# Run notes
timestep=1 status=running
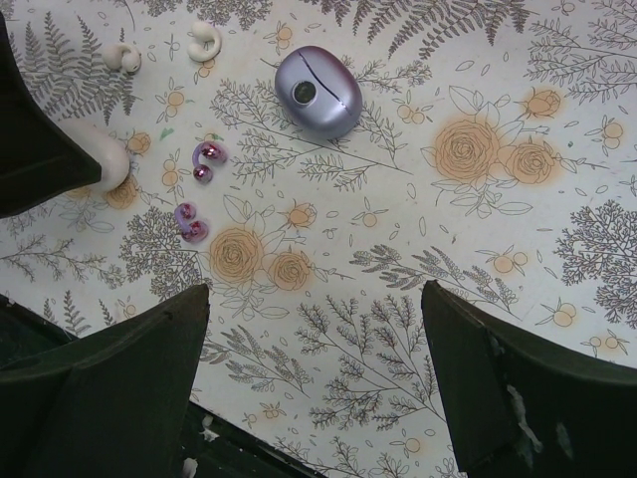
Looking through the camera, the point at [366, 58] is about 271 mm away.
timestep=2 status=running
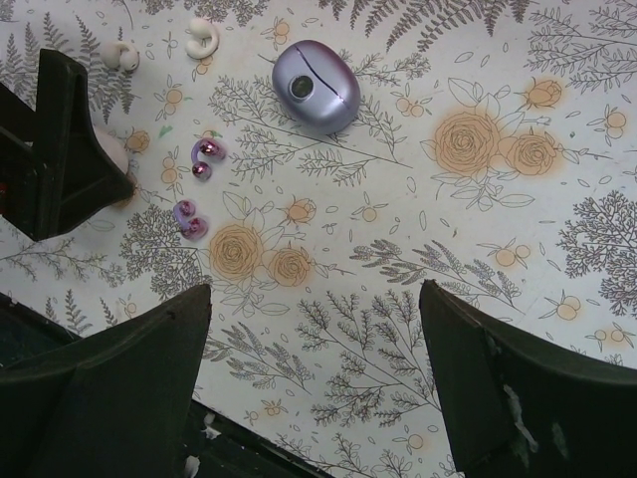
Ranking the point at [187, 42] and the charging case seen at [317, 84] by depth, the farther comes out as the point at [187, 42].
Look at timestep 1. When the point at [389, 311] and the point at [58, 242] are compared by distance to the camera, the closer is the point at [389, 311].
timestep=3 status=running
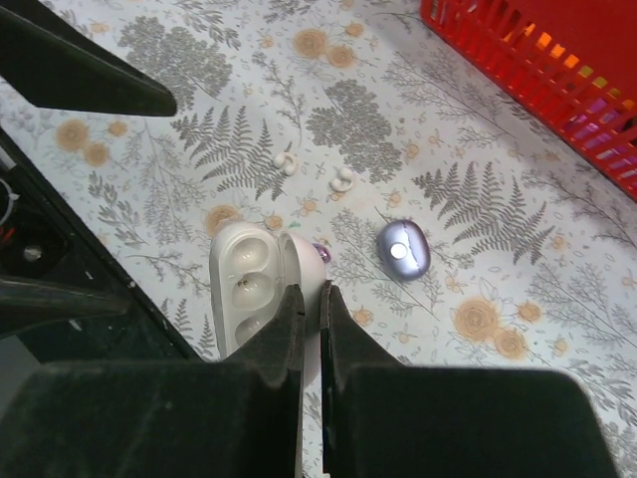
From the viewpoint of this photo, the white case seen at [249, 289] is 149 mm away.
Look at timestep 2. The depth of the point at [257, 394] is 268 mm.
